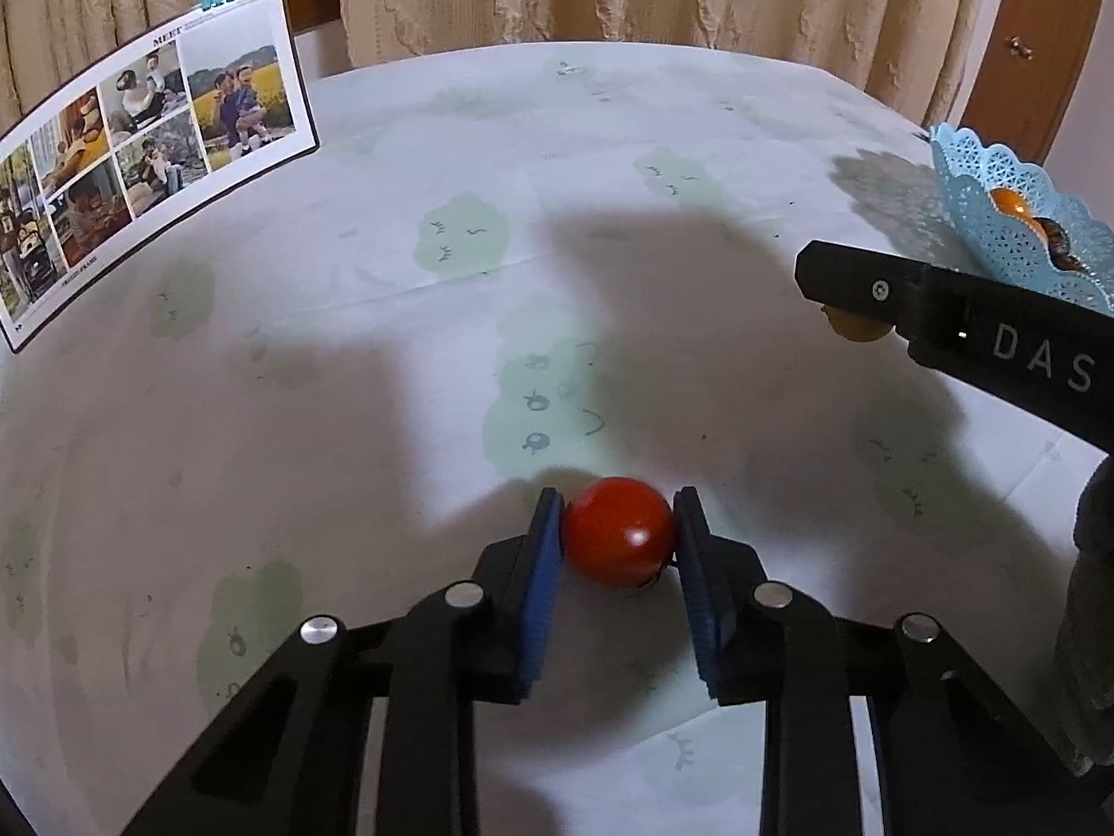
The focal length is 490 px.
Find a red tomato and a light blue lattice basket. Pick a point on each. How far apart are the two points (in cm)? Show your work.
Red tomato: at (616, 532), depth ≈ 10.6 cm
Light blue lattice basket: at (1006, 248), depth ≈ 19.3 cm
Offset in the image plane ≈ 22.9 cm
Depth offset = 19.3 - 10.6 = 8.7 cm
Total distance = √(offset in the image plane² + depth offset²) = √(22.9² + 8.7²) = 24.5 cm
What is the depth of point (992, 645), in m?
0.105
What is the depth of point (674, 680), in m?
0.104
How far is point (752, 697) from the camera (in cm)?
6.5
